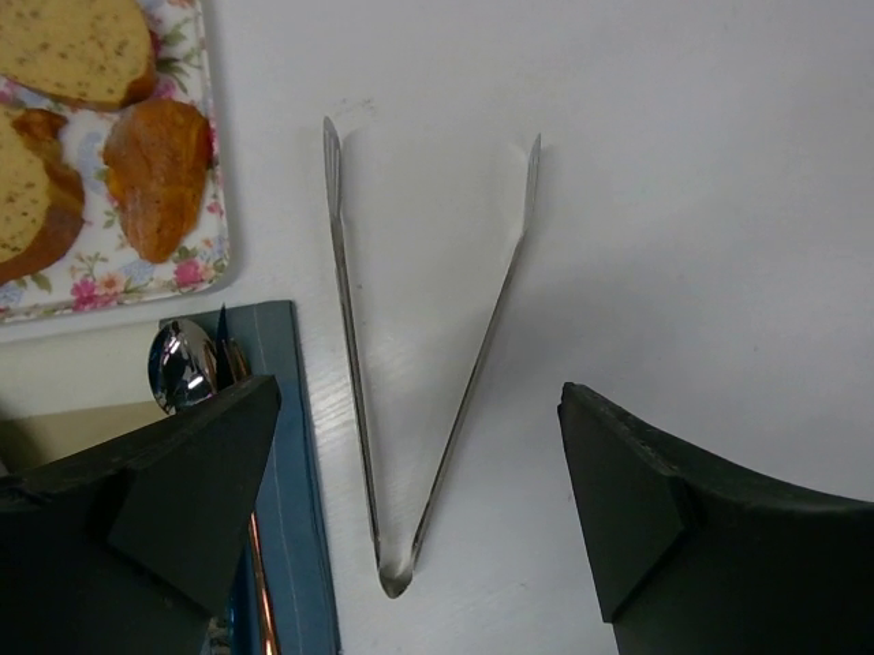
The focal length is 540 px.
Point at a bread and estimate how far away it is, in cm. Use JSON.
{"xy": [41, 190], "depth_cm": 30.2}
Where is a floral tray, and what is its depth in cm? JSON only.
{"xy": [101, 273], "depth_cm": 32.3}
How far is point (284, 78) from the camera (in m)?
0.336
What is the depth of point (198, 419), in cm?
10.9
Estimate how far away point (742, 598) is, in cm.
6.3
